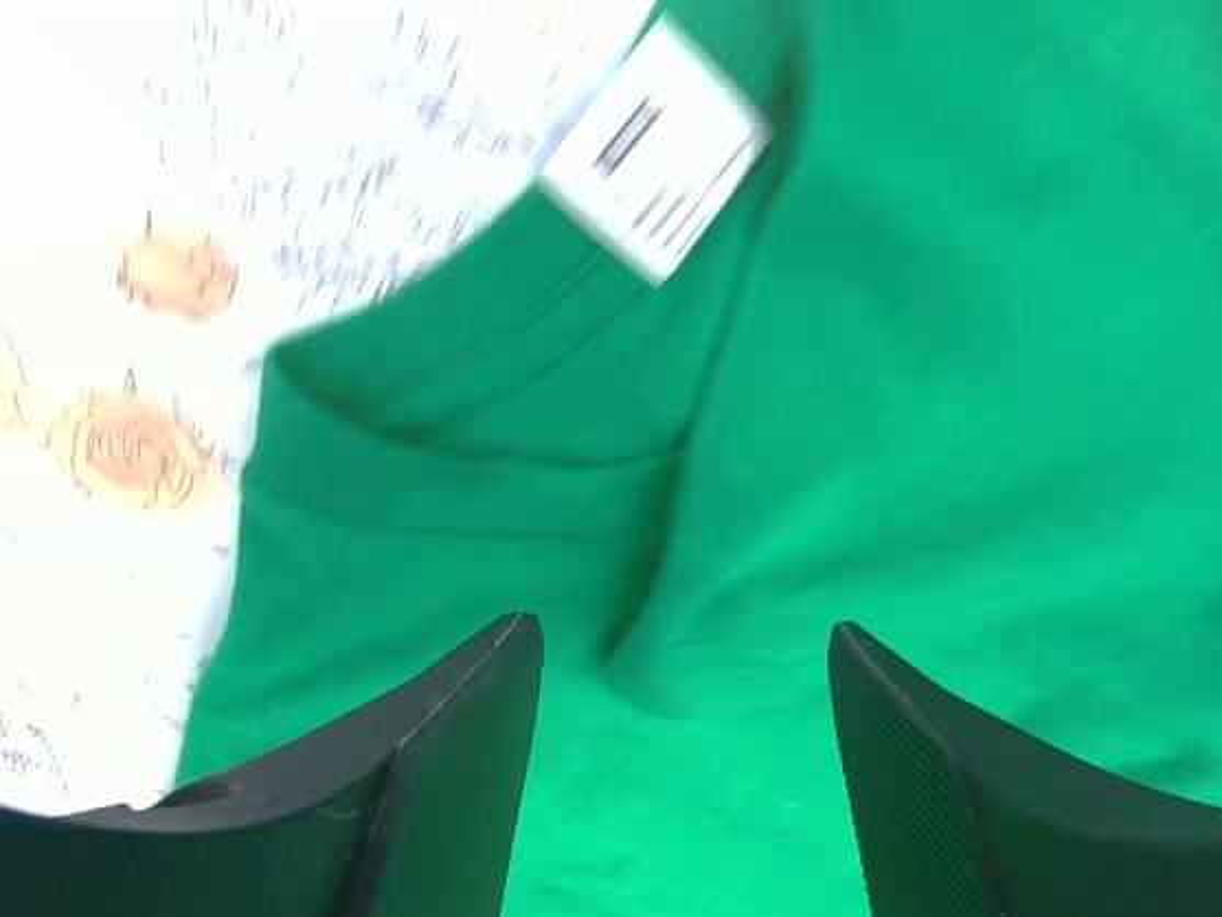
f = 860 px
[request] If you cut the picture in two and binned the half with the part of the cloth @ x=231, y=170, which half, right or left, did you bin? Return JSON.
[reply] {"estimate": "left"}
[request] Was the camera aimed too far left to have the cloth @ x=231, y=170 centred? Return JSON.
[reply] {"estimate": "no"}
